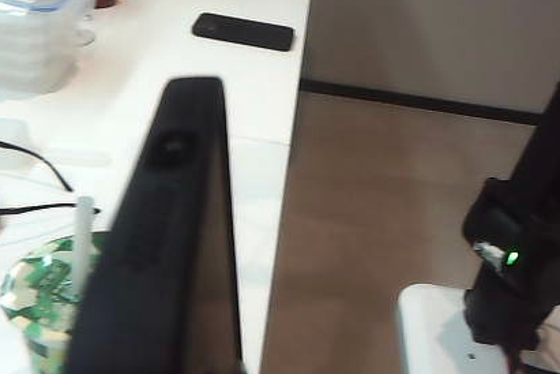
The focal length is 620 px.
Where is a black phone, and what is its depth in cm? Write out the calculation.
Location: (221, 27)
Edge pixels: (194, 23), (292, 40)
Apparent size = sqrt((292 - 194)^2 + (40 - 23)^2) = 99 px
Actual size: about 16.4 cm
Distance from the camera = focal length * actual size / apparent size = 620 * 16.4 / 99 = 102.7 cm
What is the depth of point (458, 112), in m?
2.524
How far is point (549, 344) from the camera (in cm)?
55.6
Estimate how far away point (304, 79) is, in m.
2.527
